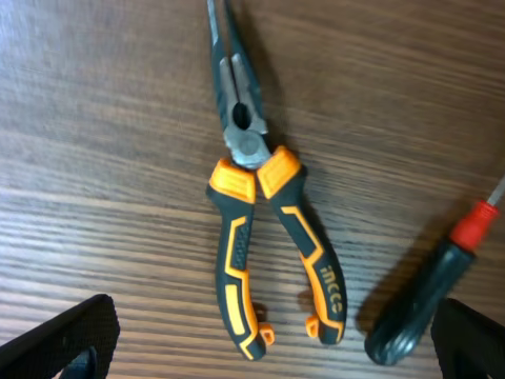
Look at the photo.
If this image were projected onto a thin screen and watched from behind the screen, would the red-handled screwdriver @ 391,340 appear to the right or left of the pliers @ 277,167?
left
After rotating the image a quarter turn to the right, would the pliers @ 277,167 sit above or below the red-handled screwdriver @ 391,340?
above
